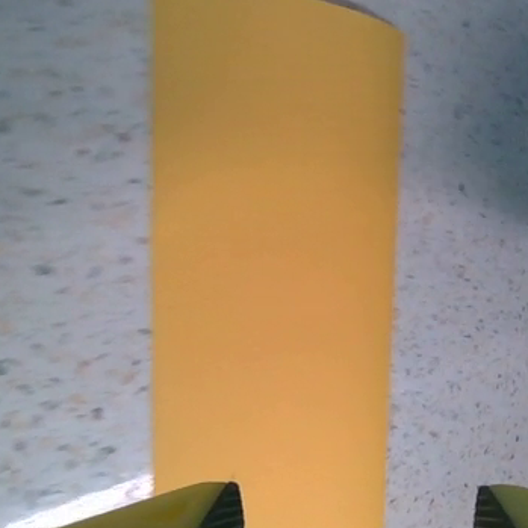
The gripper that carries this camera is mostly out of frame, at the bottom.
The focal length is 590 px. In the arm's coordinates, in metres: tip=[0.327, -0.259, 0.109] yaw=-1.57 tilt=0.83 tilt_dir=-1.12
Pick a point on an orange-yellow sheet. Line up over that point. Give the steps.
Orange-yellow sheet: pixel (280, 83)
Where the gripper would land: (111, 381)
Offset right in the picture ≈ 0.058 m
Offset up in the picture ≈ 0.087 m
Picture right, in the arm's axes = (cos(yaw), sin(yaw)) = (cos(-1.57), sin(-1.57)) = (0.001, -1.000)
Picture up, in the arm's axes = (-sin(yaw), cos(yaw)) = (1.000, 0.001)
Move = offset right * picture right + offset up * picture up = 0.058 * (0.001, -1.000) + 0.087 * (1.000, 0.001) = (0.087, -0.058) m
New position = tip + move = (0.327, -0.259) + (0.087, -0.058) = (0.414, -0.317) m
Distance to move = sqrt(0.087^2 + (-0.058)^2) = 0.105 m
Already lined up (within 0.02 m)? 0.105 >= 0.02, so no
